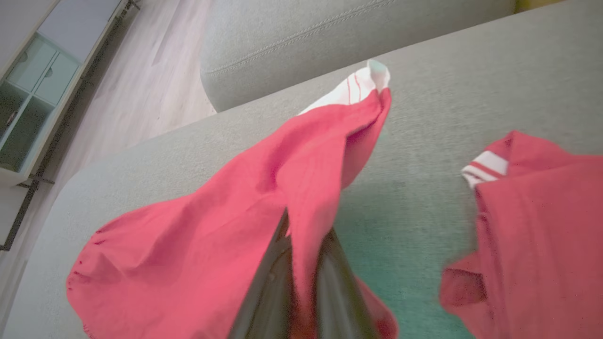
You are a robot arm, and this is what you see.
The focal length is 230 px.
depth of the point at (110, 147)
51.7 inches
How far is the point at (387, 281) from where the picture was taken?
5.7 inches
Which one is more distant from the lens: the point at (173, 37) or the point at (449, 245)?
the point at (173, 37)
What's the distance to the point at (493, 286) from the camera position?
4.1 inches
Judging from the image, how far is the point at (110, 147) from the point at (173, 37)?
32.5 inches
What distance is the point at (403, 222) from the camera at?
6.0 inches
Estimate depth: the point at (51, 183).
60.9 inches
